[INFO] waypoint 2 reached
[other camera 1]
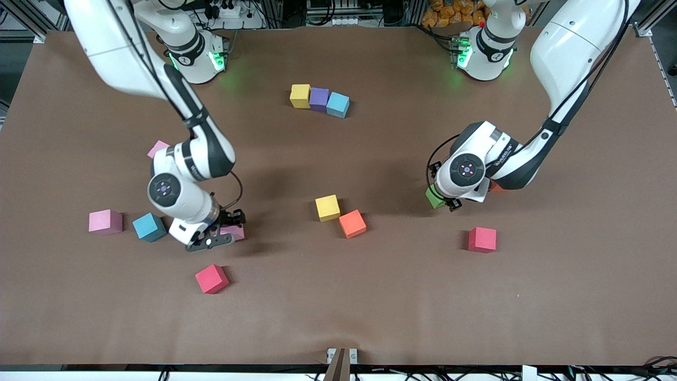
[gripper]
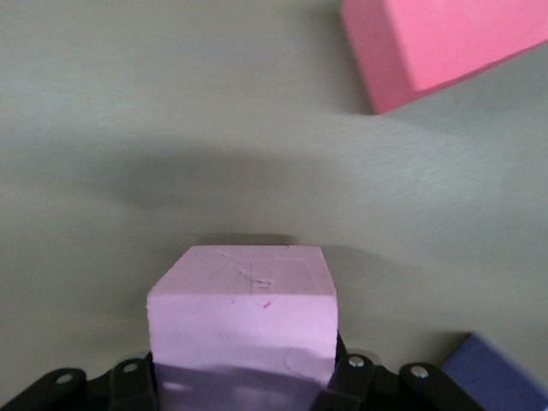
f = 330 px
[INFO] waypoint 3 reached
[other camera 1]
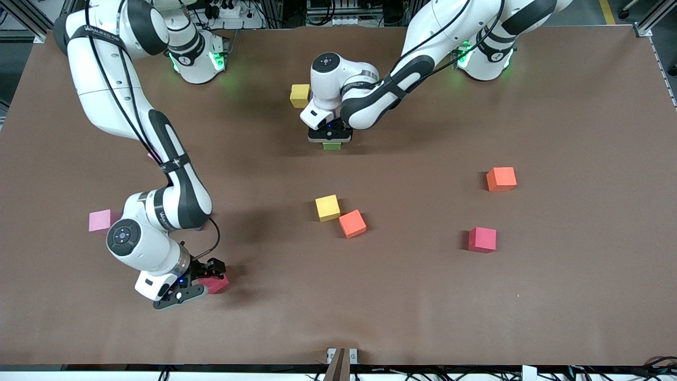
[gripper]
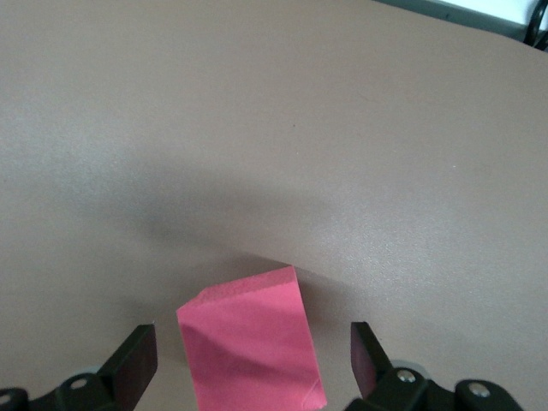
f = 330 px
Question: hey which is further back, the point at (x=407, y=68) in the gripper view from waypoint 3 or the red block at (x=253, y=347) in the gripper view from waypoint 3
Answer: The point at (x=407, y=68) in the gripper view from waypoint 3.

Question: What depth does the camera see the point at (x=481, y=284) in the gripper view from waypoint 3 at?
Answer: About 21.0 centimeters.

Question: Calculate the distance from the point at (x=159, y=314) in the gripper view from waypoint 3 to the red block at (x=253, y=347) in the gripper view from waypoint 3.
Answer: About 9.1 centimeters.

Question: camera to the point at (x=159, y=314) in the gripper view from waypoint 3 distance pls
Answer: About 21.7 centimeters.

